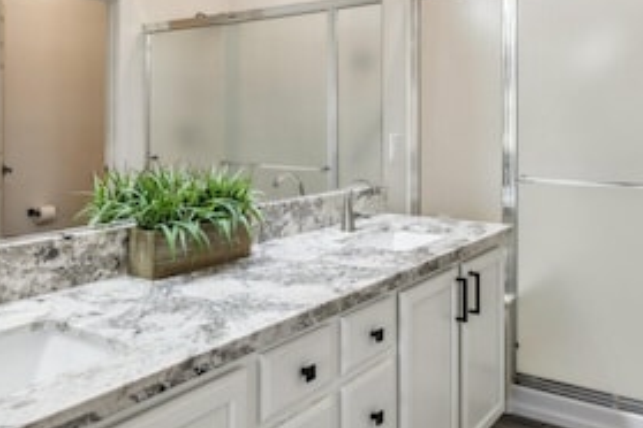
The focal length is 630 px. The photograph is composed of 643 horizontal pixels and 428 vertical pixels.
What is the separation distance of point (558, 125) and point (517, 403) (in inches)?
49.1

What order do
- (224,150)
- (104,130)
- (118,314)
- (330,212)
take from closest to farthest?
(118,314) < (104,130) < (224,150) < (330,212)

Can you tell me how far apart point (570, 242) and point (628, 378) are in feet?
1.88

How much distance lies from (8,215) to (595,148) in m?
2.29

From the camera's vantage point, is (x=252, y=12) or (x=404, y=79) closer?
(x=252, y=12)

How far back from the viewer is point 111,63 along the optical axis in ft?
5.28

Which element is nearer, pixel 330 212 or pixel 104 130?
pixel 104 130

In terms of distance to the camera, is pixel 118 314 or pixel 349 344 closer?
pixel 118 314

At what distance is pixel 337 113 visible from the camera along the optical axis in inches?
103

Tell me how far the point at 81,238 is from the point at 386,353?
0.87 meters

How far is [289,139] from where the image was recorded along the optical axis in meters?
2.40

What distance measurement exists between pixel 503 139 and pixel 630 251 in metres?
0.68

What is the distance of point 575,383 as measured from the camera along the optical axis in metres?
2.88

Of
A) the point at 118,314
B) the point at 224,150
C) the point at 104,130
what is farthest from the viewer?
the point at 224,150

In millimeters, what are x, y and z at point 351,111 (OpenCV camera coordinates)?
(123, -449, 2662)

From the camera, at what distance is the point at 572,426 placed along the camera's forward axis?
286 cm

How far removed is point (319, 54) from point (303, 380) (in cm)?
145

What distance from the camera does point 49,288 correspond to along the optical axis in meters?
1.51

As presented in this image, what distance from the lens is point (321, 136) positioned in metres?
2.55

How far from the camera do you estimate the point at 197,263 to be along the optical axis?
175cm

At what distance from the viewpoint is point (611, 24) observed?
2.61 m

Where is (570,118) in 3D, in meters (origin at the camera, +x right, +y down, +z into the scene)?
(1.06, -0.43, 2.75)

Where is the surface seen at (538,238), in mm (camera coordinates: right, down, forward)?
(948, 84, 2891)
